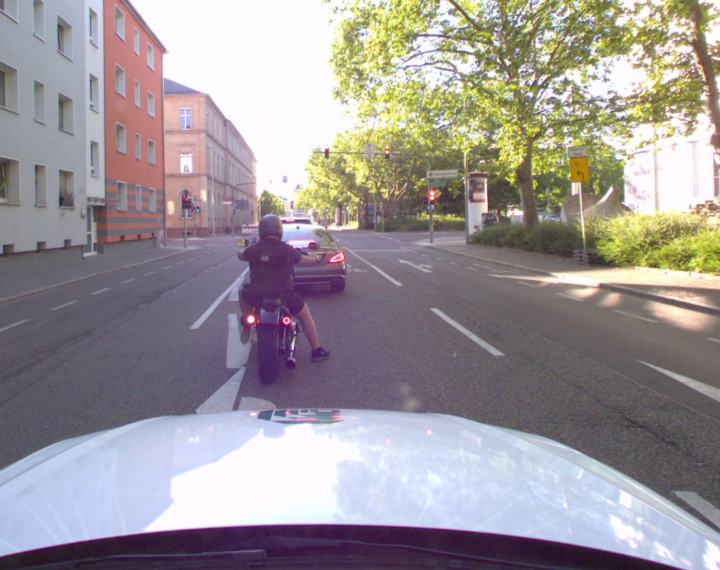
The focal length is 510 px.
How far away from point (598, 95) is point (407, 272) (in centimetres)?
1281

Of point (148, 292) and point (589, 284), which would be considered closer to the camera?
point (148, 292)

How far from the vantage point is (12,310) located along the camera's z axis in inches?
346

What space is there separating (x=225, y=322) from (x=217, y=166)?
4903cm

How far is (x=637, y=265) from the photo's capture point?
47.2ft

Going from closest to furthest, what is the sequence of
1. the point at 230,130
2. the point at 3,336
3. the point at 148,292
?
the point at 3,336 < the point at 148,292 < the point at 230,130

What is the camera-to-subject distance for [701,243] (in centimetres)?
1236

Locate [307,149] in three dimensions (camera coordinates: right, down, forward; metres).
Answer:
(-8.16, -19.90, 73.04)

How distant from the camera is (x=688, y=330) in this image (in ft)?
25.1

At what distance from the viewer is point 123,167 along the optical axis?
74.6ft

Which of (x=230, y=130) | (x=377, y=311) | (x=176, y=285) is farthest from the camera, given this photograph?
(x=230, y=130)

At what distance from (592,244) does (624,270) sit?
7.93ft

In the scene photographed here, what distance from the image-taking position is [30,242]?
1458 centimetres

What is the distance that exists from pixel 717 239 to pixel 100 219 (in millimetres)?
20993

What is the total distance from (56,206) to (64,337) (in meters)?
11.8

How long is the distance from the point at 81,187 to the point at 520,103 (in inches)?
652

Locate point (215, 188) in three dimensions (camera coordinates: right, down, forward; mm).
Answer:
(-15513, -9980, 51070)

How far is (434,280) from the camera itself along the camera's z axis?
12859 millimetres

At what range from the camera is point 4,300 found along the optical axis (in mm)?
9978

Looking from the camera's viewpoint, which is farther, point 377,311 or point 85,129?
point 85,129

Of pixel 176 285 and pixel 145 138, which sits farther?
pixel 145 138

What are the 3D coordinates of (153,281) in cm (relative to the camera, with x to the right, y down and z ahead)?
(-564, -9, 1310)

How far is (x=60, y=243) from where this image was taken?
16.6m
